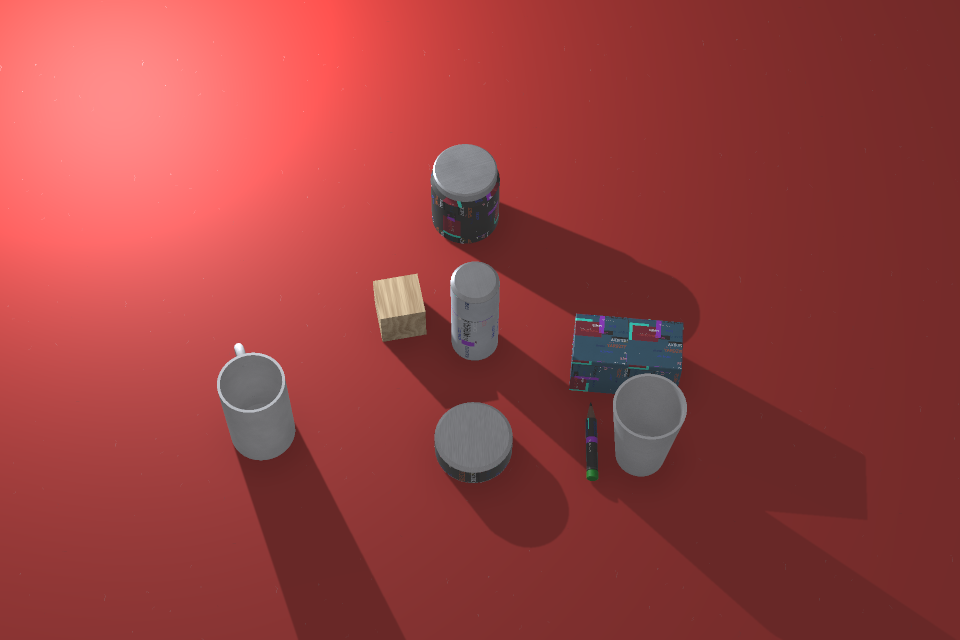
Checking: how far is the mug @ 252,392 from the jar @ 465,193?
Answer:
~0.33 m
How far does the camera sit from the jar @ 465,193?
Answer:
It's roughly 1.82 m from the lens.
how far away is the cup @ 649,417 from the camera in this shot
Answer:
1.75 m.
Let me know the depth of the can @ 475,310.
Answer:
1.73 m or so.
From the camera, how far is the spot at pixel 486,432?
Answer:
Close to 1.74 m.
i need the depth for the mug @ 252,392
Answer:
Roughly 1.77 m.
